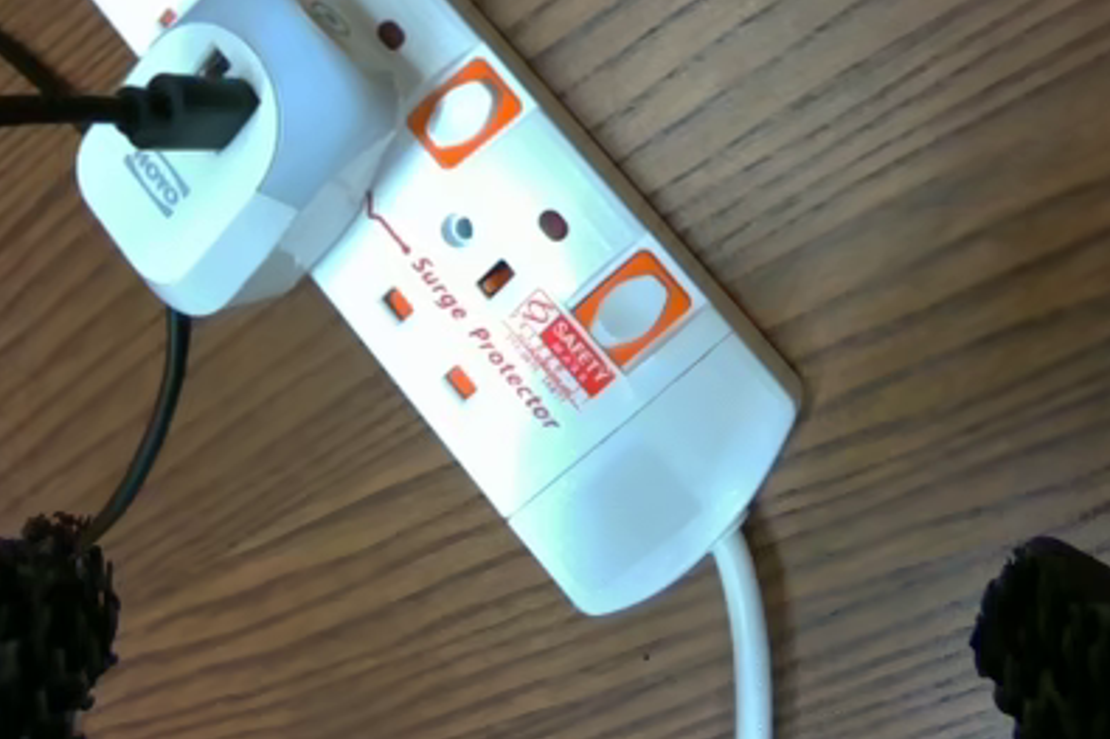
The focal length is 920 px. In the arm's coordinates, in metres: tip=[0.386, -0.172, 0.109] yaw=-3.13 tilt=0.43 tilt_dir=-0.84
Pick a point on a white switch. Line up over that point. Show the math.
White switch: pixel (628, 313)
Spot straight below the gripper: (704, 374)
Offset right in the picture ≈ -0.016 m
Offset up in the picture ≈ 0.011 m
Picture right, in the arm's axes = (cos(yaw), sin(yaw)) = (cos(-3.13), sin(-3.13)) = (-1.000, -0.012)
Picture up, in the arm's axes = (-sin(yaw), cos(yaw)) = (0.012, -1.000)
Move = offset right × picture right + offset up × picture up = -0.016 × (-1.000, -0.012) + 0.011 × (0.012, -1.000) = (0.016, -0.011) m
Target = tip + move = (0.386, -0.172) + (0.016, -0.011) = (0.402, -0.183) m
Distance to move = √(0.016² + (-0.011)²) = 0.019 m
Lined up before the move (within 0.02 m)? 0.019 < 0.02, so yes
